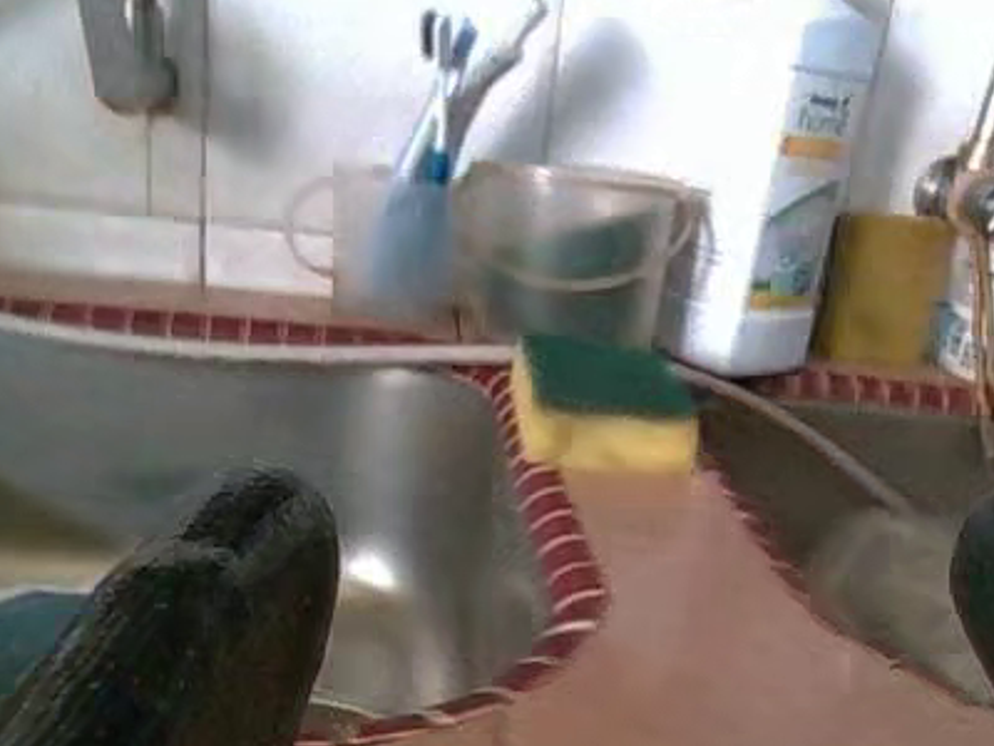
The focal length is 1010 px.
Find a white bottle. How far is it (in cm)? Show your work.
Pixel: (734, 307)
Opposite edges: (719, 139), (848, 168)
Size in pixels = √((848 − 719)² + (168 − 139)²) = 132 px
Physical size ≈ 7.1 cm
Depth = focal length × physical size / size in pixels = 1010 × 7.1 / 132 = 54.3 cm
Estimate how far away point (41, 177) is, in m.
0.537
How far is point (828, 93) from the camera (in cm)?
49.9
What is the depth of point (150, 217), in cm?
55.4
